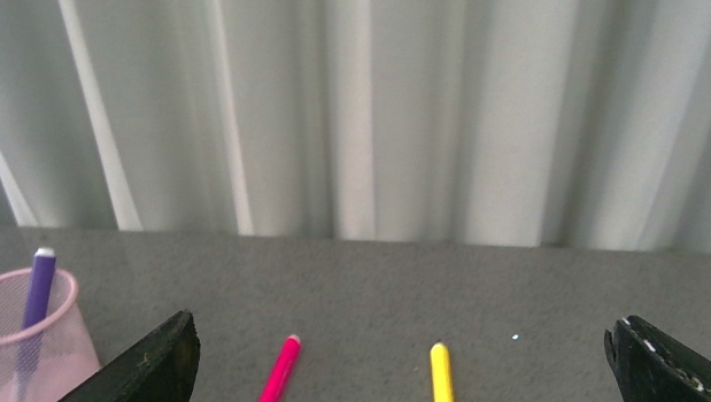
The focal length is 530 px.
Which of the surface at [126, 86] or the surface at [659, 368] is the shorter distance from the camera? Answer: The surface at [659, 368]
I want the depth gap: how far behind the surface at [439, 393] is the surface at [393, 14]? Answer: About 108mm
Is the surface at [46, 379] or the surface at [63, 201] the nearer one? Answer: The surface at [46, 379]
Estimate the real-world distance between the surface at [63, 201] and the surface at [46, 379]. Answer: About 376mm
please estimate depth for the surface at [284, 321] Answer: About 518mm
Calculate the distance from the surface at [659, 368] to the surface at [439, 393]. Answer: About 355mm
